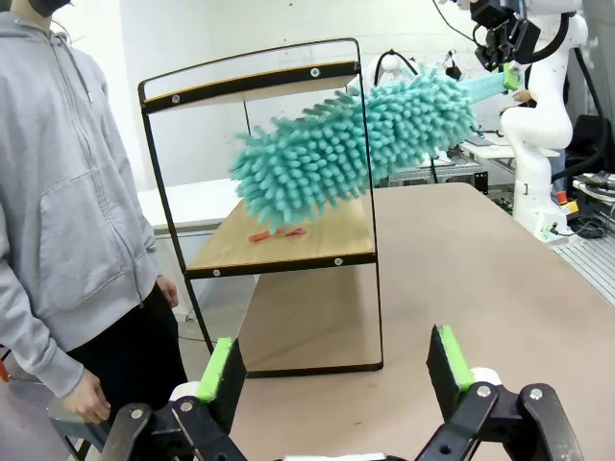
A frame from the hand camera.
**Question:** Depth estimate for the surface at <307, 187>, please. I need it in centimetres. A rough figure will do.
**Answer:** 33

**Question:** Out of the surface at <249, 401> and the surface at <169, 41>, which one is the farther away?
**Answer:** surface at <169, 41>

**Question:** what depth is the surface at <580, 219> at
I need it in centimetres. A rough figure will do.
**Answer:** 95

